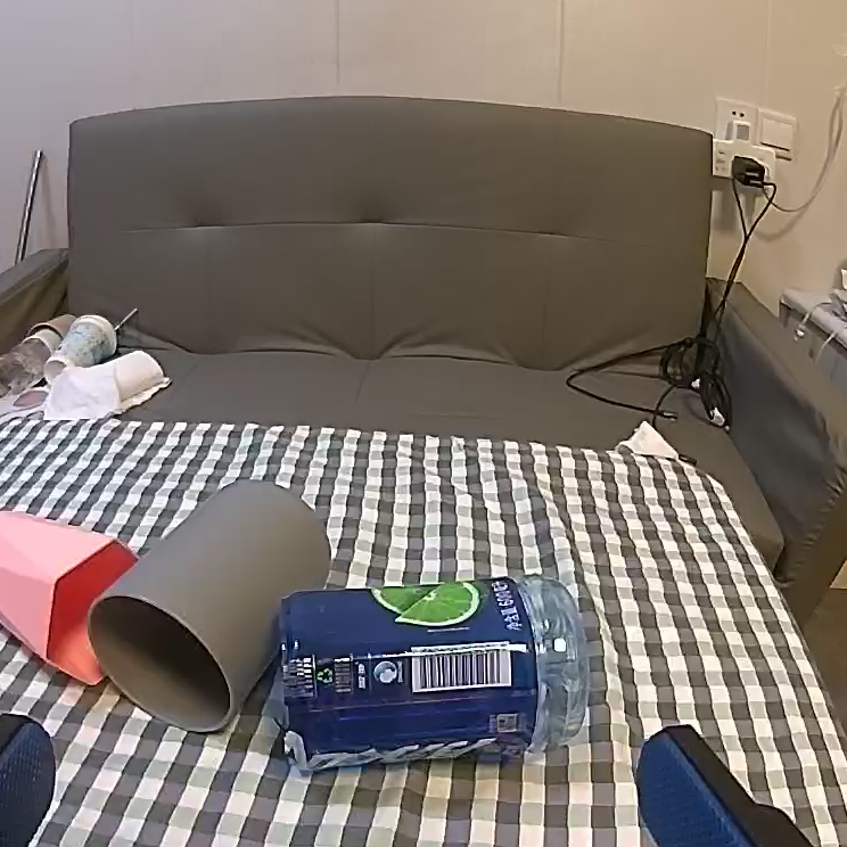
Q1. From the camera, which is not to the right of the other, the grey cup at (203,617) or the bottle at (425,674)? Return JSON.
A1. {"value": "the grey cup"}

Q2. Does nudging the bottle at (425,674) on its right side, as the camera sees it, move it farther or closer, relative to the grey cup at (203,617)? Return JSON.
A2. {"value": "closer"}

Q3. Suppose two copies of the pink cup at (43,583) slid sideways at the same speed in opposite directions. Which way, left or right, is the one that exits the photo first going? Return JSON.
A3. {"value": "left"}

